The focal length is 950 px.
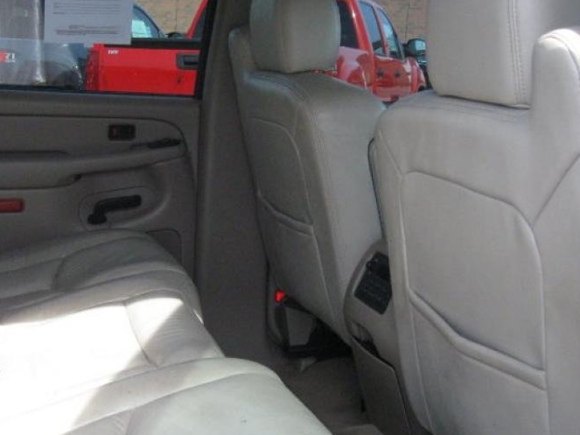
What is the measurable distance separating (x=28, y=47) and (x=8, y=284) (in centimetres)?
77

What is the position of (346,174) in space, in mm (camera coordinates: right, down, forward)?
(127, -96, 2131)

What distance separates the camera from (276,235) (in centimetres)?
262

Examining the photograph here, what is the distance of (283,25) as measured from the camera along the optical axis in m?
2.24

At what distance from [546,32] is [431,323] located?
59 cm

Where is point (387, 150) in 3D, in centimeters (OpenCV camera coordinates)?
(17, -12, 168)

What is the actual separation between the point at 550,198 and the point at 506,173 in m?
0.10

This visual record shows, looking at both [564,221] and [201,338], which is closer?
[564,221]

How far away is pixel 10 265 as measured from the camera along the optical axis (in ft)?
8.51

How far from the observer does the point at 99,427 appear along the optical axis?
62.3 inches

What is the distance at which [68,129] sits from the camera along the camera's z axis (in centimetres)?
288

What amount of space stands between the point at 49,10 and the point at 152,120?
46 centimetres

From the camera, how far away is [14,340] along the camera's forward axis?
6.57 ft

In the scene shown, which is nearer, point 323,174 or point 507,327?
point 507,327

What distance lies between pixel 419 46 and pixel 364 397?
114cm

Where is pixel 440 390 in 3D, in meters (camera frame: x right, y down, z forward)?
(0.27, 0.31, 1.70)

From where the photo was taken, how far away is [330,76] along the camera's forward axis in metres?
2.27

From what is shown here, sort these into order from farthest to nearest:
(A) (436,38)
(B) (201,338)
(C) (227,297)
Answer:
(C) (227,297), (B) (201,338), (A) (436,38)

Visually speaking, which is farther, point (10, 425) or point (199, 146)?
point (199, 146)

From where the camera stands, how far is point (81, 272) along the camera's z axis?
95.8 inches

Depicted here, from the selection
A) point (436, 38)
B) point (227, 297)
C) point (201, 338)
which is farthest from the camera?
point (227, 297)

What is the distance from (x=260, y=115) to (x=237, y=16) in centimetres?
47

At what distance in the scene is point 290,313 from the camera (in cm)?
278
